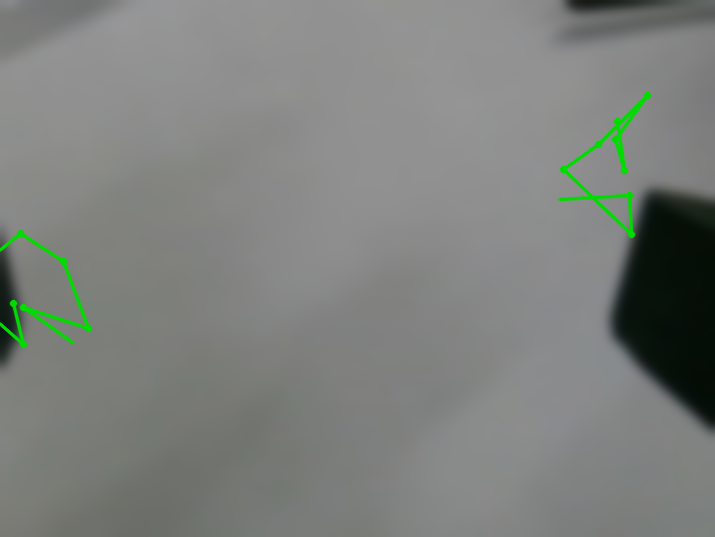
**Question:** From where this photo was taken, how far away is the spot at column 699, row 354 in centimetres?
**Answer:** 8.4

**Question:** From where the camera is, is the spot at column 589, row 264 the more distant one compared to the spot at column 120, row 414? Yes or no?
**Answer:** Yes.

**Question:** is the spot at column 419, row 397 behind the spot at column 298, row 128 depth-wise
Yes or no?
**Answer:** No.

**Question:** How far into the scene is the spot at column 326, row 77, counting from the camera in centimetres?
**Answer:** 21.2

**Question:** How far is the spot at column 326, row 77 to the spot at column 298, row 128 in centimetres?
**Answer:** 2.5

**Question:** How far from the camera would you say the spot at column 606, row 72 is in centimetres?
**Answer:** 23.1

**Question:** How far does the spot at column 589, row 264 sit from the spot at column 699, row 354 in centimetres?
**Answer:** 11.1

